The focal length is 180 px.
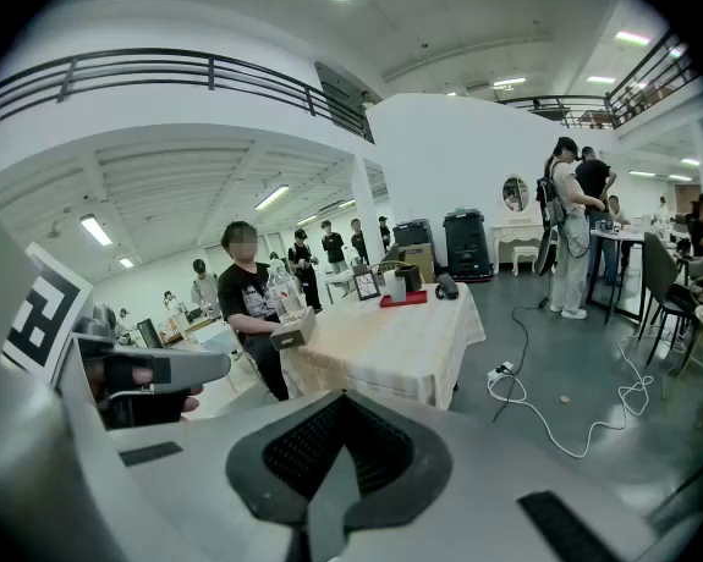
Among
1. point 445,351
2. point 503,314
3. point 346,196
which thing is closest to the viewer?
point 445,351

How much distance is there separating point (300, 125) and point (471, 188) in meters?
2.728

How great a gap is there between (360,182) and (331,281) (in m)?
1.685

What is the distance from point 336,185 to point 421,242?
2.769 m

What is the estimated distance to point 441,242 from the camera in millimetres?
3082

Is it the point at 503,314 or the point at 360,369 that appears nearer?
the point at 360,369

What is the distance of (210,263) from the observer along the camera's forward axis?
4.486m

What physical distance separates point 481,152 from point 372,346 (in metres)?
3.623

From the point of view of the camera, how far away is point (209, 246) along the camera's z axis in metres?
4.520

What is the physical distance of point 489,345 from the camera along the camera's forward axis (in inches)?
46.85

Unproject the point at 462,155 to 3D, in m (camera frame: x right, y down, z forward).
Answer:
(1.849, -2.118, 2.534)

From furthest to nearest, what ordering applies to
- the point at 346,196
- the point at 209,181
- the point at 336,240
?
the point at 346,196 → the point at 336,240 → the point at 209,181

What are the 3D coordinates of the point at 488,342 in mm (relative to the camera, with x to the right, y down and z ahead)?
(1086, 471, 1221)

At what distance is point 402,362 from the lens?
39.7 centimetres

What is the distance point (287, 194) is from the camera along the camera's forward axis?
412.3cm

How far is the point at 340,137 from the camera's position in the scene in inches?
97.49

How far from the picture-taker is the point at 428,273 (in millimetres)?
2636

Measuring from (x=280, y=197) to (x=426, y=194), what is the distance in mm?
3237

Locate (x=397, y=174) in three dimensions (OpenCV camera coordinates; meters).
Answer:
(0.877, -2.031, 3.218)

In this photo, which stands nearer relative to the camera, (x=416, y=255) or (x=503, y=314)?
(x=503, y=314)

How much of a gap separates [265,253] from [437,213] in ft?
14.385

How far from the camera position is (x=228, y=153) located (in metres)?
1.878
